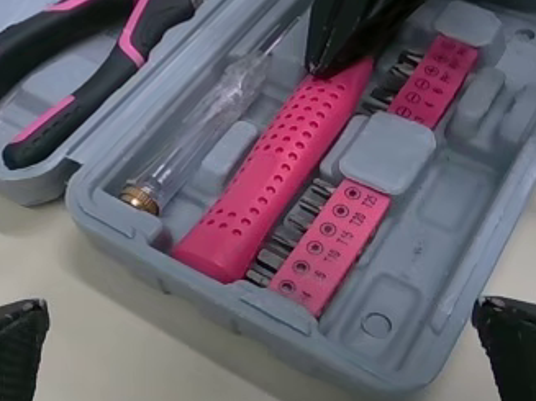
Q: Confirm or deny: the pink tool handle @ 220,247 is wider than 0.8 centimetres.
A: Yes.
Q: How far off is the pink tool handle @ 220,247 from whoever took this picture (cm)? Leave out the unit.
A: 17.7
